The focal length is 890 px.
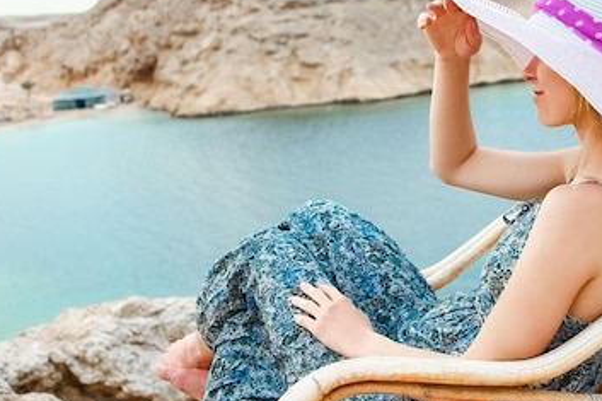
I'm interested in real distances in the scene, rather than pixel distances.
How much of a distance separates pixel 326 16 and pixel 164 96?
698 cm

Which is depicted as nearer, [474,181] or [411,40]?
[474,181]

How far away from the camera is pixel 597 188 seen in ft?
4.93

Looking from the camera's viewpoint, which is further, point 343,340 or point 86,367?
point 86,367

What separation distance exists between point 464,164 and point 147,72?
119 feet

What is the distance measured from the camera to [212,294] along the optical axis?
2023 millimetres

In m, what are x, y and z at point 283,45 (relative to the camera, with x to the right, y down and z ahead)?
(-0.62, -5.68, 32.58)

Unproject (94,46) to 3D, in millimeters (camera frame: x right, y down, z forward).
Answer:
(-9152, -6831, 40048)

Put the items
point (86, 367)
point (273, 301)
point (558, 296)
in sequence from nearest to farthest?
point (558, 296) < point (273, 301) < point (86, 367)

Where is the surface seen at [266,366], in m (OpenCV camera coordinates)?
(-0.07, 0.36, 1.98)

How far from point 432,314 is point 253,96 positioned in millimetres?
30297

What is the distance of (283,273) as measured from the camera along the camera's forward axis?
6.19ft

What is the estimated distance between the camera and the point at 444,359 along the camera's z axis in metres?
1.50

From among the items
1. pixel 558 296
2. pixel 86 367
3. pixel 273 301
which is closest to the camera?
pixel 558 296

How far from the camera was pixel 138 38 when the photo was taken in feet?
123

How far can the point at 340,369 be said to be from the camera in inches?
58.9

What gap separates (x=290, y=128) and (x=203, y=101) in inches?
308

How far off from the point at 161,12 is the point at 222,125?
35.7 ft

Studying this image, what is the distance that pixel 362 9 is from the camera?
111ft

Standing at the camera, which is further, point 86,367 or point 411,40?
point 411,40

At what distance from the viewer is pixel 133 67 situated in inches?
1478

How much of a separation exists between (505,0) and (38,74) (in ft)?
75.5

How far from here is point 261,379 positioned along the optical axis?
195 centimetres
